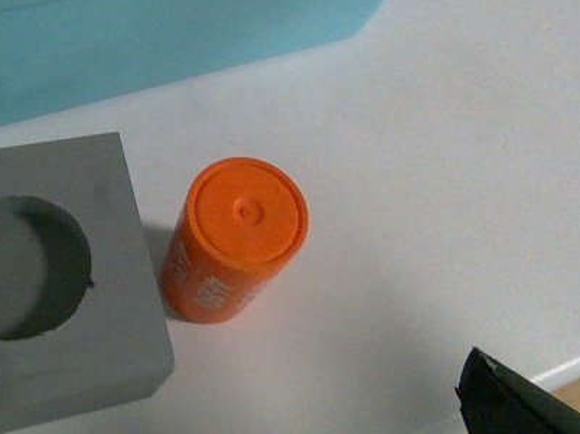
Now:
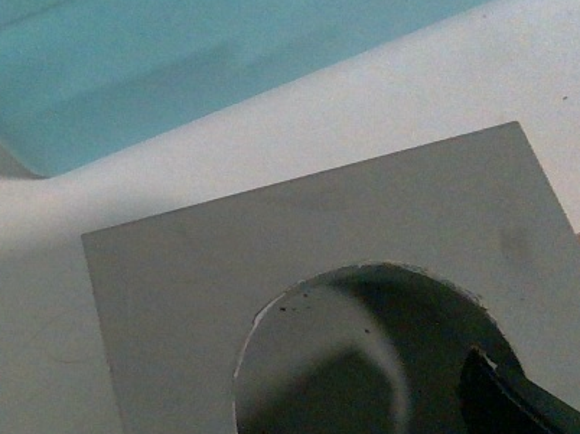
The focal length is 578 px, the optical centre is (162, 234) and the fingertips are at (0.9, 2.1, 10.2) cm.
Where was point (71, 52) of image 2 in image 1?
out of view
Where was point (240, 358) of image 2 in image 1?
out of view
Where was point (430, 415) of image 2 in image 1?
[55, 283]
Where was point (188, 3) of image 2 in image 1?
out of view
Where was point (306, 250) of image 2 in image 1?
out of view
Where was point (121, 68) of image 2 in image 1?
out of view
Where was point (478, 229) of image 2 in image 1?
[84, 182]
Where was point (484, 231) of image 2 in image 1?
[87, 183]
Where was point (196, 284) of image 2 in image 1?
out of view
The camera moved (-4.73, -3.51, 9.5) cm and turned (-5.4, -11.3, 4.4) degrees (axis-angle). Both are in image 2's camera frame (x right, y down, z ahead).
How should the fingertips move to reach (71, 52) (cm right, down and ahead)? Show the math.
Same point in image 1: out of view, so can't triangulate
Depth by eye ≈ 13.5 cm
Right of the camera = (x - centre x) * depth / focal length = (71 - 162) * 13.5 / 578 = -2.1 cm
Down from the camera = (y - centre y) * depth / focal length = (52 - 234) * 13.5 / 578 = -4.3 cm
Offset = (right, down, depth) - fingertips = (-2.1, -4.3, 13.5) - (0.9, 2.1, 10.2) = (-3.0, -6.4, 3.3) cm
Would closing now pinch that exact spot? no
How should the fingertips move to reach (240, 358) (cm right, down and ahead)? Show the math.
Same point in image 1: out of view, so can't triangulate
Depth by eye ≈ 10.2 cm
Right of the camera = (x - centre x) * depth / focal length = (240 - 162) * 10.2 / 578 = 1.4 cm
Down from the camera = (y - centre y) * depth / focal length = (358 - 234) * 10.2 / 578 = 2.2 cm
Offset = (right, down, depth) - fingertips = (1.4, 2.2, 10.2) - (0.9, 2.1, 10.2) = (0.5, 0.1, 0.0) cm
Would closing now pinch that exact spot? yes
